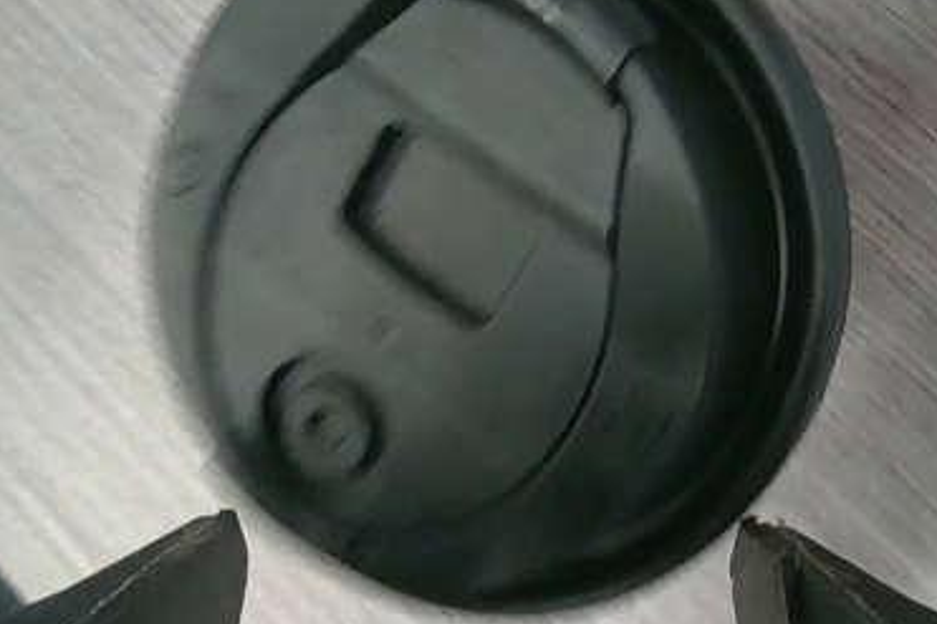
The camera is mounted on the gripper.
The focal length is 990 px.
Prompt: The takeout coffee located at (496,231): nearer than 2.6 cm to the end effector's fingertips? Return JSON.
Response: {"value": false}

